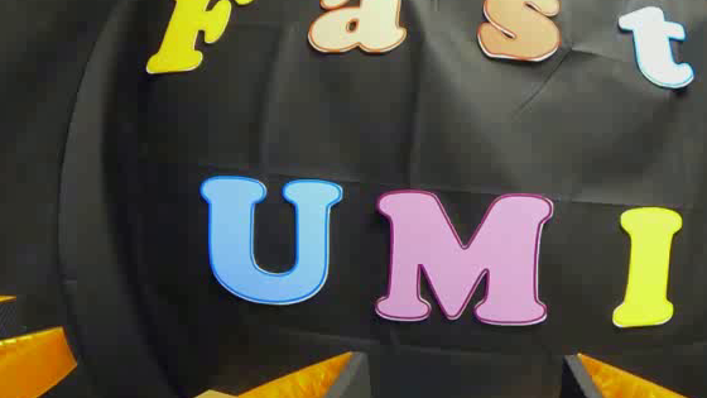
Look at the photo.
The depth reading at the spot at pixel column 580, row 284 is 739mm.
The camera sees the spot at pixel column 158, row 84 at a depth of 931mm.
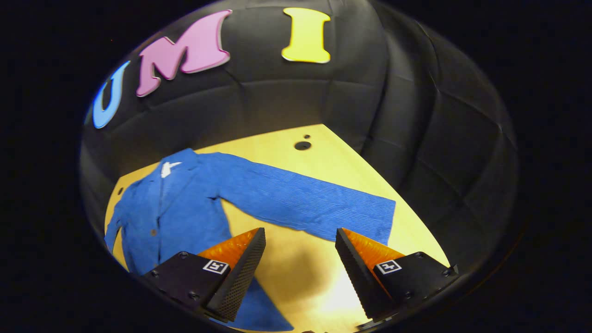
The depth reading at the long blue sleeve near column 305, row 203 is 279mm.
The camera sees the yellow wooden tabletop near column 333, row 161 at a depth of 378mm.
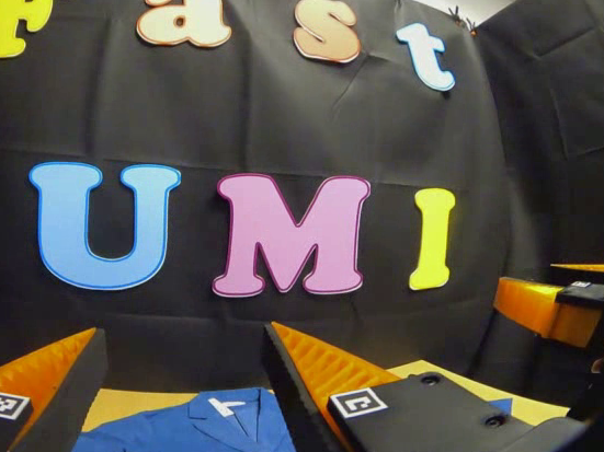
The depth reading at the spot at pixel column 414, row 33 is 955mm.
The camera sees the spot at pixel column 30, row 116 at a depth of 566mm.
